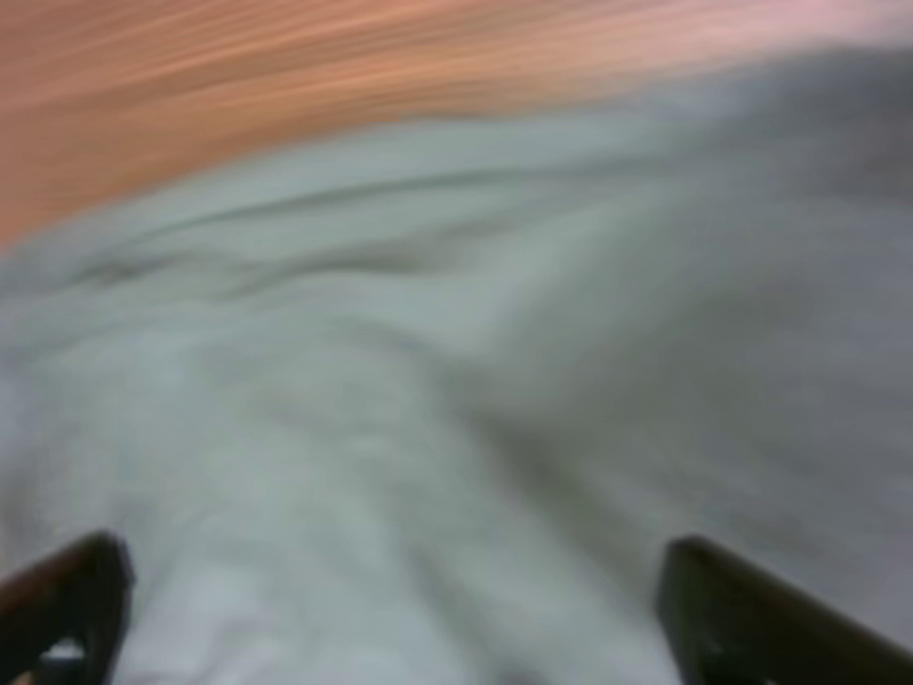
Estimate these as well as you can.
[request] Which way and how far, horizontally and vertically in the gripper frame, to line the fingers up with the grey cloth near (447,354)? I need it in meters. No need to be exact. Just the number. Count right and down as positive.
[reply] (0.02, 0.03)
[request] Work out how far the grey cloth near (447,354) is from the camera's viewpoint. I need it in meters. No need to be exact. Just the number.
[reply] 0.23
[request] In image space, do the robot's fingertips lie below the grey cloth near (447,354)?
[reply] yes
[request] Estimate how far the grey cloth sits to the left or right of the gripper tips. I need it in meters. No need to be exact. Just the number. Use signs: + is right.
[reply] 0.02
